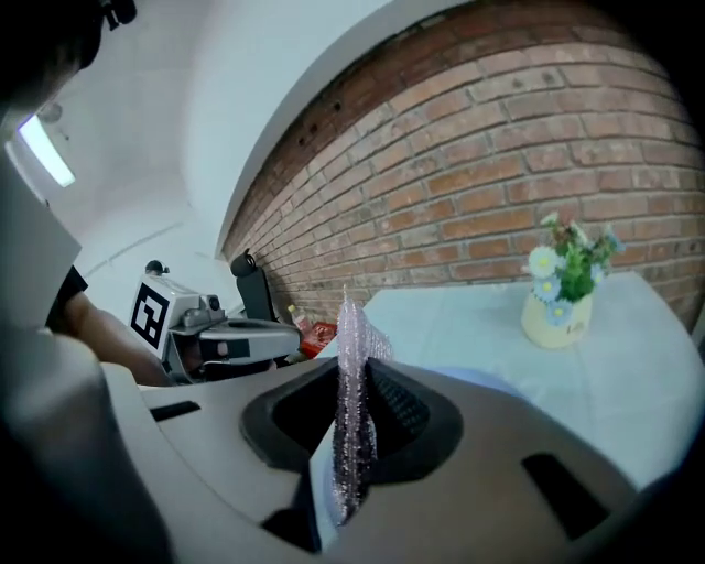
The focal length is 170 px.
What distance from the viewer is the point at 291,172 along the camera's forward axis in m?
0.600

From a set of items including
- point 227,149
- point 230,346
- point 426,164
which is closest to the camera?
point 230,346

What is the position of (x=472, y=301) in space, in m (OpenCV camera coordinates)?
(0.279, 0.057, 0.351)

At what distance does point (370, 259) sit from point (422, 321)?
0.289 m

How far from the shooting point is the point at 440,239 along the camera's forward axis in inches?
16.31

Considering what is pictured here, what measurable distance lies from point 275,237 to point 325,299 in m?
0.459

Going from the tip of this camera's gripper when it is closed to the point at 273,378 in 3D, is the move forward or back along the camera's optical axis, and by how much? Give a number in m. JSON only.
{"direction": "back", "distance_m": 0.041}

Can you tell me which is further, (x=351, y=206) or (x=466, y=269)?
(x=351, y=206)

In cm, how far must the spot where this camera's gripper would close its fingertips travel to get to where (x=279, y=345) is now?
8.3

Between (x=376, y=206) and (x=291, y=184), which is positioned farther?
(x=291, y=184)

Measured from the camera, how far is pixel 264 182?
729mm

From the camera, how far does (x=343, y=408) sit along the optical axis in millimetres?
87

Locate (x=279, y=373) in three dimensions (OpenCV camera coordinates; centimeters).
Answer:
(-3.8, 4.8, 7.2)

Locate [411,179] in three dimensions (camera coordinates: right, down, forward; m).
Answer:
(0.145, -0.254, 0.383)

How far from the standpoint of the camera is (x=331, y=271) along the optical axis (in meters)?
0.740

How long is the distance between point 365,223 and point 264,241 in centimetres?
79.1

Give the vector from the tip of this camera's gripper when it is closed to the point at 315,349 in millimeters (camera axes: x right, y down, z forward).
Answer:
(-194, 314, 692)

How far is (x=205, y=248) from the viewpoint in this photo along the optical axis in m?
1.749

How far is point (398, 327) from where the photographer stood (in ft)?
1.254

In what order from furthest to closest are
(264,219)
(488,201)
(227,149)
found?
(264,219) → (227,149) → (488,201)

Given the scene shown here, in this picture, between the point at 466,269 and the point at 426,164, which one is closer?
the point at 426,164

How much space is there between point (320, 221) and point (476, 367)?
0.652 metres

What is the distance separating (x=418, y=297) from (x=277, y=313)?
4.677 ft

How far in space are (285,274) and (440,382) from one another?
1072mm

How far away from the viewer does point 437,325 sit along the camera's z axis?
0.333m

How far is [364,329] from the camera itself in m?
0.110

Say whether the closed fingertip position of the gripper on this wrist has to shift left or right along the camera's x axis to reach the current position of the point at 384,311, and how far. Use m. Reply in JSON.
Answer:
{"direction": "right", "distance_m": 0.092}
